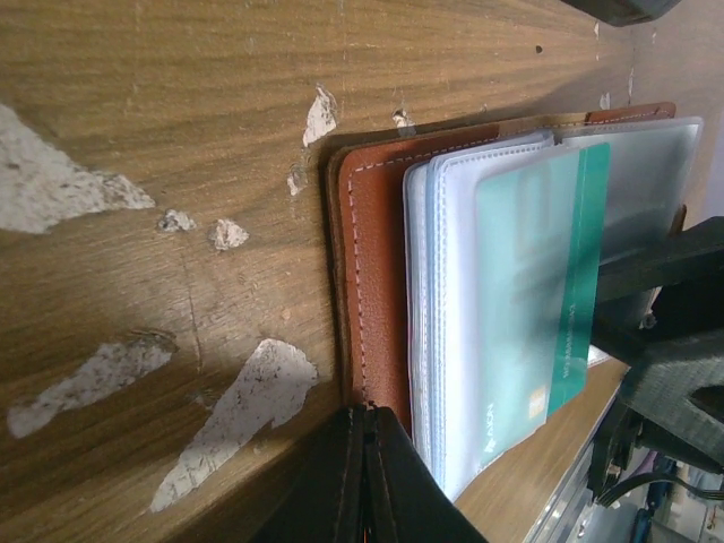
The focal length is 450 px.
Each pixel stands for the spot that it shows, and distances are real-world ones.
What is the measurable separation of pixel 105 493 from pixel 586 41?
0.184 m

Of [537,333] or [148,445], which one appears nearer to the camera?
[148,445]

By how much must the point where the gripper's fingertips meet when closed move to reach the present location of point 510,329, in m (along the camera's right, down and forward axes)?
(0.039, -0.020, 0.021)

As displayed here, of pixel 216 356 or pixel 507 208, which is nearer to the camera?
pixel 216 356

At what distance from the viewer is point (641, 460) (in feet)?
1.287

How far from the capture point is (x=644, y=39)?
0.202m

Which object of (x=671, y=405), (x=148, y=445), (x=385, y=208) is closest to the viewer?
(x=148, y=445)

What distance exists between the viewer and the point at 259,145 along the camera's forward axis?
67 millimetres

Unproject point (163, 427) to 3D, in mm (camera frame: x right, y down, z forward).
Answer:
(-29, 22, 65)

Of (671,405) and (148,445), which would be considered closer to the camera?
(148,445)

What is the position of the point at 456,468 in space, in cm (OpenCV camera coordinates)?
(2.5, 5.0, 11.5)

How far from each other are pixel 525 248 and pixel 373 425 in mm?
58

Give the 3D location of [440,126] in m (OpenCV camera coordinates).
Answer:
(0.018, -0.034, 0.100)

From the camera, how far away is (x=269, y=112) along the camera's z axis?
0.067 meters

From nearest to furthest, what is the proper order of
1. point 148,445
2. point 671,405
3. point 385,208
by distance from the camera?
point 148,445 → point 385,208 → point 671,405

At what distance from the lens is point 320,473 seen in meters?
0.065

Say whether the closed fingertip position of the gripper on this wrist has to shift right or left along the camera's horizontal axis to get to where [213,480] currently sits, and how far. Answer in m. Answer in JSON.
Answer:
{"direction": "left", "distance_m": 0.025}

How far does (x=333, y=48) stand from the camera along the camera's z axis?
0.241 feet

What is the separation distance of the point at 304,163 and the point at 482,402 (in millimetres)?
78

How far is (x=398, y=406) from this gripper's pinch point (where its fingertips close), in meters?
0.012

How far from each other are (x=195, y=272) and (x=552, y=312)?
4.07 inches

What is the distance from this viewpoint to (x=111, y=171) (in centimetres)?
5.3

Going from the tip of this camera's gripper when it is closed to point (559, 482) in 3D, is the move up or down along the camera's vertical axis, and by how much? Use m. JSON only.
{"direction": "down", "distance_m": 0.090}

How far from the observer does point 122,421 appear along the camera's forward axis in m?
0.060

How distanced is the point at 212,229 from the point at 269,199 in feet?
0.036

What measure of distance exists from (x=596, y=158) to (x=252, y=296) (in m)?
0.100

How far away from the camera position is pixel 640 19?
0.312 feet
